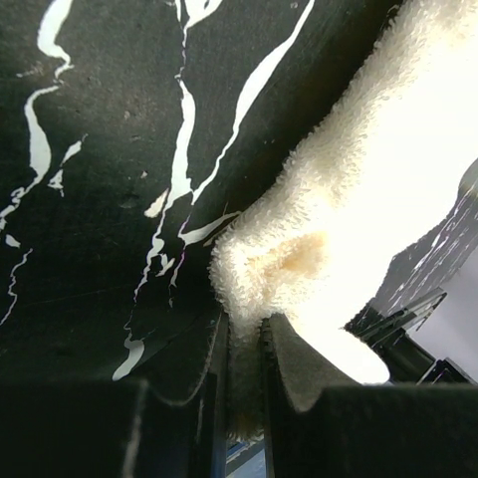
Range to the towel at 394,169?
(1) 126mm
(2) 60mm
1
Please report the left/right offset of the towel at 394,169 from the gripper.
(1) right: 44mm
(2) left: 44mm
1
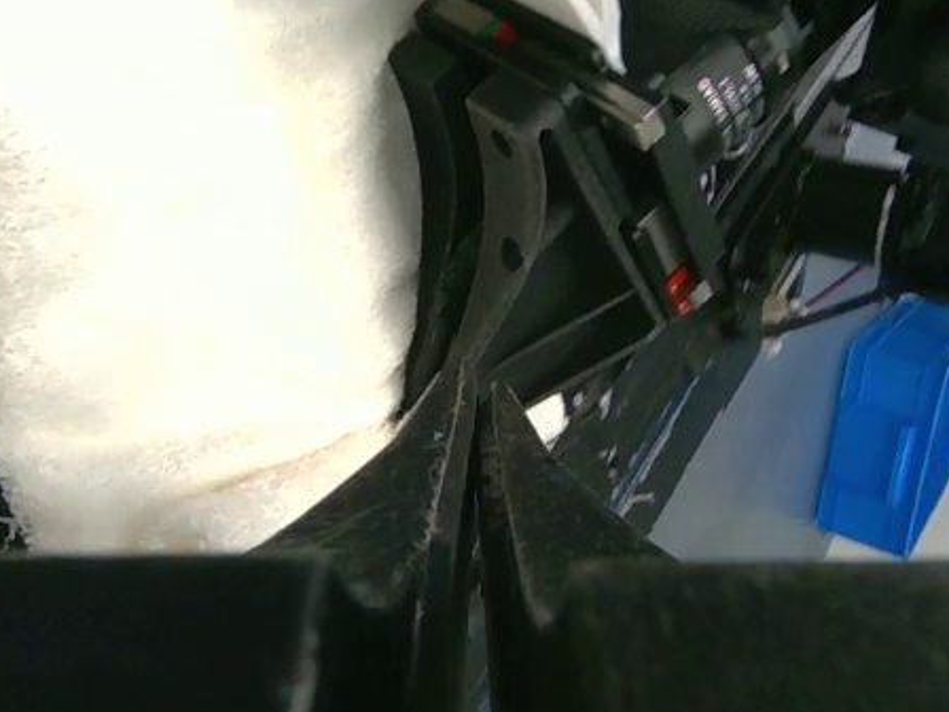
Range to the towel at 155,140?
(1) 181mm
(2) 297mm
1
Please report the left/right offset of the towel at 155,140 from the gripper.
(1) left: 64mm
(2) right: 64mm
1
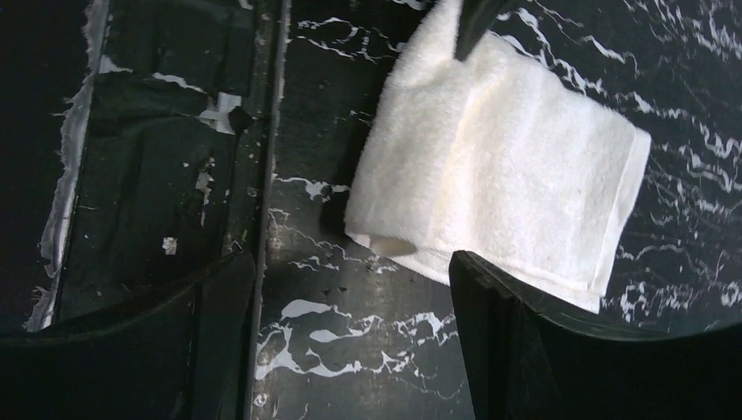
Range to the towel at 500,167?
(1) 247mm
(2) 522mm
1
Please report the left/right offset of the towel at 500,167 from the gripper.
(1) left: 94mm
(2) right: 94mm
2
